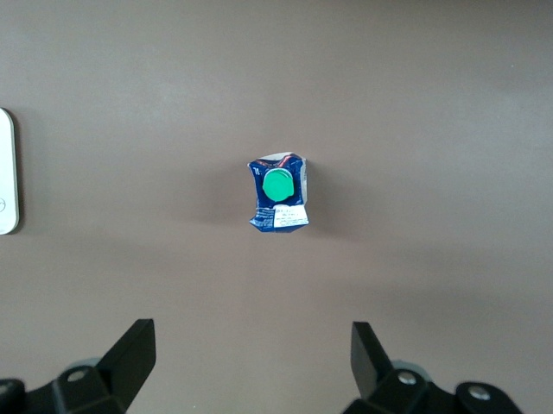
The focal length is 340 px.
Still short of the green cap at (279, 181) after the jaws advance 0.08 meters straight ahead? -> Yes.
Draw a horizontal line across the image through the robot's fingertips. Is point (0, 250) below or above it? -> Above.
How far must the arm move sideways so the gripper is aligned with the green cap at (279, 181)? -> 0.5 inches right.
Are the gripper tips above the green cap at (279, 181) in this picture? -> No.
